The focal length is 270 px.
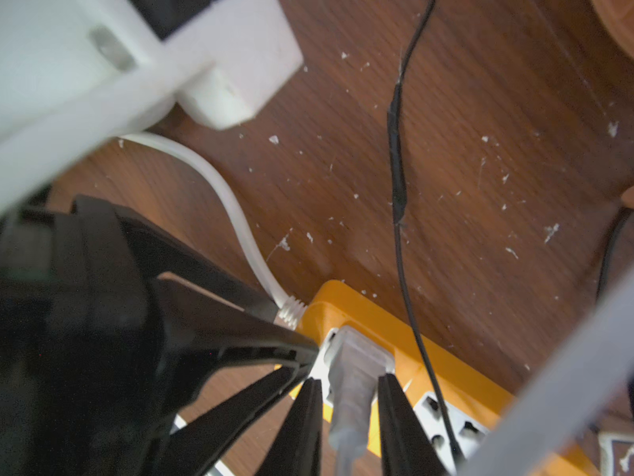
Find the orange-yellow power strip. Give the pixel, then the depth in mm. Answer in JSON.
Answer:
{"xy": [369, 317], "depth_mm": 122}

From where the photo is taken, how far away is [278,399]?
0.356ft

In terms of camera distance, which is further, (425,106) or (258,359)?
(425,106)

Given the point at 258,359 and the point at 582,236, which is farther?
the point at 582,236

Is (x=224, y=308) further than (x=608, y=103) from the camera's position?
No

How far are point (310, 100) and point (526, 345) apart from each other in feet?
0.531

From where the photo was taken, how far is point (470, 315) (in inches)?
5.25

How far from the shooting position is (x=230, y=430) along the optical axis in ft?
0.306

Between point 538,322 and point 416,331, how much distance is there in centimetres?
6.4

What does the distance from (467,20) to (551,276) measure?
0.120 m

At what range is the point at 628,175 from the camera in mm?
110

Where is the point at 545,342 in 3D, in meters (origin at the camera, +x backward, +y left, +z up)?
(-0.126, -0.116, -0.049)

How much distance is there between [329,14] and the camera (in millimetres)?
132

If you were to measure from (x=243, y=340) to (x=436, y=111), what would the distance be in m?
0.126

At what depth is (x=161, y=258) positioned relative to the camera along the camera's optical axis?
0.340 feet

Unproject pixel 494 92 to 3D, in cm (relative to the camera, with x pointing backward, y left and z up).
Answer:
(-11.9, -8.3, 6.4)

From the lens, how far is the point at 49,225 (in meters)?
0.064

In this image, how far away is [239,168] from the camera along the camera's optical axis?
0.153 metres

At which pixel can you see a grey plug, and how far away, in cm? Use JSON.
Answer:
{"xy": [354, 363], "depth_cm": 10.1}
